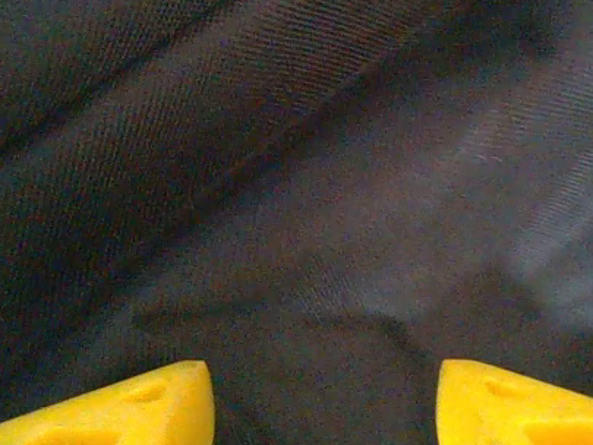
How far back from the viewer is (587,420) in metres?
0.072

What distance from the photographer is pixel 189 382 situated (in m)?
0.087

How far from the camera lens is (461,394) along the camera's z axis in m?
0.084

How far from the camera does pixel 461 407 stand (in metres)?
0.084

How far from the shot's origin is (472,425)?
3.13 inches

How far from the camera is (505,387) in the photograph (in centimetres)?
8.2
